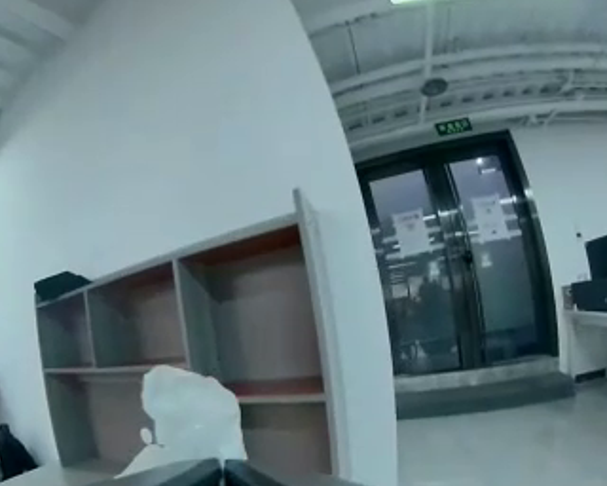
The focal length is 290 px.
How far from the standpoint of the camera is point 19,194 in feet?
3.236

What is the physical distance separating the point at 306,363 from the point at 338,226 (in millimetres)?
283

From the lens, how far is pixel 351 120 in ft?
9.732

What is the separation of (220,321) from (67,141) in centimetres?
101.5

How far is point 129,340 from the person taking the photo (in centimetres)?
65.4

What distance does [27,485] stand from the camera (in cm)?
36.0

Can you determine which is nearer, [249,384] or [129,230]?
[249,384]

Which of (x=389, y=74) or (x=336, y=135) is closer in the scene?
(x=336, y=135)

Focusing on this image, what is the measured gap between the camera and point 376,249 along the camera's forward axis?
326.5 centimetres

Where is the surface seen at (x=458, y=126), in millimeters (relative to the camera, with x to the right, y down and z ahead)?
(1375, -1049, 2513)

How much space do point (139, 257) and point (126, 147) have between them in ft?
1.225

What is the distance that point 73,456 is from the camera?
0.545 m

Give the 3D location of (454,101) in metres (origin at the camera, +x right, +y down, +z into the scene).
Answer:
(1.578, -1.475, 2.902)

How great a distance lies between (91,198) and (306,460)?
1.004 m

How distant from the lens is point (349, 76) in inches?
92.38

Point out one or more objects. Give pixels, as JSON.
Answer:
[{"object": "crumpled paper", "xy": [183, 407]}]

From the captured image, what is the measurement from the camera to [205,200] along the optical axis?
0.676 m

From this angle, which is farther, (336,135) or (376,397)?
(336,135)
